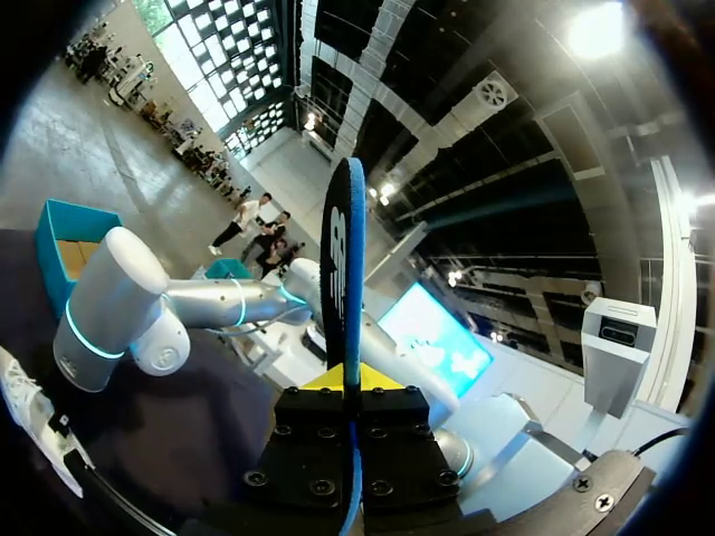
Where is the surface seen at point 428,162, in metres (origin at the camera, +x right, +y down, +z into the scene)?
(1.823, -2.786, 5.263)

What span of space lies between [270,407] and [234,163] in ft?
29.317

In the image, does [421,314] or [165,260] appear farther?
[165,260]

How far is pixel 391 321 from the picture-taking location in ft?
6.365

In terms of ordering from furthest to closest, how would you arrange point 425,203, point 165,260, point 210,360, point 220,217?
point 425,203 → point 220,217 → point 165,260 → point 210,360

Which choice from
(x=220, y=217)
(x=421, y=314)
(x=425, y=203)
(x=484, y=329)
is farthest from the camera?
(x=484, y=329)

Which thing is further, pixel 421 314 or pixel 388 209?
pixel 388 209

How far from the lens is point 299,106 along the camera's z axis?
7447mm

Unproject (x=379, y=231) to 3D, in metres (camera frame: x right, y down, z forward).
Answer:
(0.853, -1.512, 8.409)

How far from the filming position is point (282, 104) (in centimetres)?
736.4

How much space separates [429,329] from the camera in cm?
187.1

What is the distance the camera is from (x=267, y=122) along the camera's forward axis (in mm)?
7590

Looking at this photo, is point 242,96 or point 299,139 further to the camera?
point 299,139

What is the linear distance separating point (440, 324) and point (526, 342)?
7.216 meters

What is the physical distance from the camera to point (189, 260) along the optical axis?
2.777 m

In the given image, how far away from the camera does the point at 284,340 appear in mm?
1701

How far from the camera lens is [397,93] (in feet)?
13.511

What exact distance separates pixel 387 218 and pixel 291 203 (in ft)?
11.632

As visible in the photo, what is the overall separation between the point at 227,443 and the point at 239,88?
9.418 m

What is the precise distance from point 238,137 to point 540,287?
11183 millimetres

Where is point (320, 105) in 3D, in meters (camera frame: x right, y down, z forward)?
(-1.239, -5.870, 6.669)

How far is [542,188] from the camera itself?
3266mm

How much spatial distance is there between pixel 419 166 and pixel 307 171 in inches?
177.17
